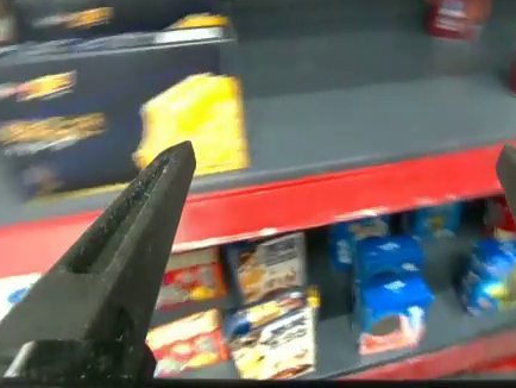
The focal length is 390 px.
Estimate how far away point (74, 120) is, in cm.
25.7
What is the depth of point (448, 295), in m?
0.694
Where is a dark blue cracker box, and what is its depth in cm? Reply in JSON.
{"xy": [86, 102], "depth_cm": 25.2}
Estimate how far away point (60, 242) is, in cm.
28.1
